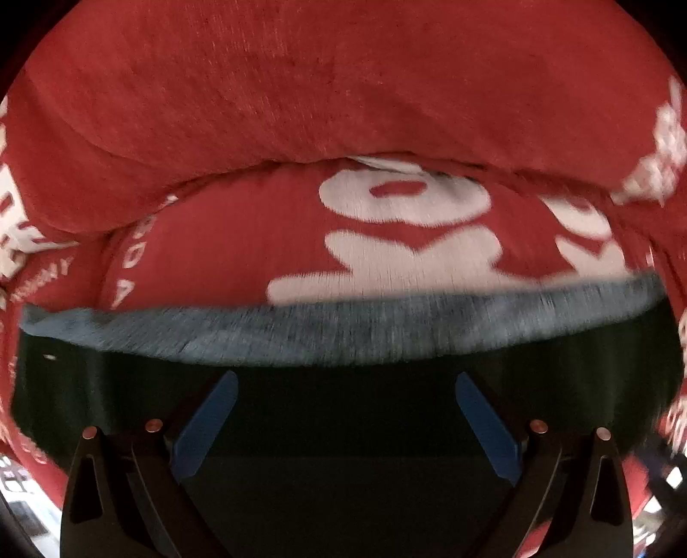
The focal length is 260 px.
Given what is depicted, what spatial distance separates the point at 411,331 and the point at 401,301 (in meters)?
0.020

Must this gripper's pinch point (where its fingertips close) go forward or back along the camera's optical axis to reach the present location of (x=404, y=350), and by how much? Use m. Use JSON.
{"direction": "forward", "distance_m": 0.030}

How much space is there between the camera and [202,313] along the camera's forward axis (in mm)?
176

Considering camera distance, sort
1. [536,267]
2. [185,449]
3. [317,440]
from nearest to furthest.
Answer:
[185,449], [317,440], [536,267]

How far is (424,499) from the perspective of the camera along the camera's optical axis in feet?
0.401

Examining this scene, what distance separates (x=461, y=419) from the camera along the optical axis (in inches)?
5.57

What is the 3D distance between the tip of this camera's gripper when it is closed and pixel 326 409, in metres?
0.044

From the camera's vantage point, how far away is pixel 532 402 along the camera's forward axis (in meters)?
0.140

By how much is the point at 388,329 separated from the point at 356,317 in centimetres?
2.2

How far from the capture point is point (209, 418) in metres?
0.082

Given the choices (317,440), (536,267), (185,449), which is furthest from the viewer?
(536,267)

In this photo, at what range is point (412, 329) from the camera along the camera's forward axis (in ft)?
0.535

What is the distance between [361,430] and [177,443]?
0.366 ft

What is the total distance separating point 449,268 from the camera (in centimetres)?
17.0

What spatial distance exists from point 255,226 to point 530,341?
0.222 metres

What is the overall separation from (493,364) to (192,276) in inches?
8.97

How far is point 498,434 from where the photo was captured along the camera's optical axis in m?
0.069

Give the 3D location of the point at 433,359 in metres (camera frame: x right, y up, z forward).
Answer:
(0.055, -0.042, 0.157)

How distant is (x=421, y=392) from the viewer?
151 millimetres

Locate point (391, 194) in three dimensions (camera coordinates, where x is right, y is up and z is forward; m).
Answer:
(0.035, 0.074, 0.189)

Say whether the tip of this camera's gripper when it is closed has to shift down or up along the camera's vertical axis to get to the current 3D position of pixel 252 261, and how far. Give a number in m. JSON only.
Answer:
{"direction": "up", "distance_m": 0.057}

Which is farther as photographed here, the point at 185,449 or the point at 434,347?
the point at 434,347

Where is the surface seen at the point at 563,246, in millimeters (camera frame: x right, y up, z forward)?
(188, 40, 169)

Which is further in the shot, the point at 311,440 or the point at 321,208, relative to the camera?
the point at 321,208

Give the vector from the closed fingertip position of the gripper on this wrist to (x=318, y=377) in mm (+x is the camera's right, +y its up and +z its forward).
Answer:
(-16, -18, 29)

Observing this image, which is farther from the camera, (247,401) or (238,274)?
(238,274)

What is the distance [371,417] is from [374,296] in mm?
77
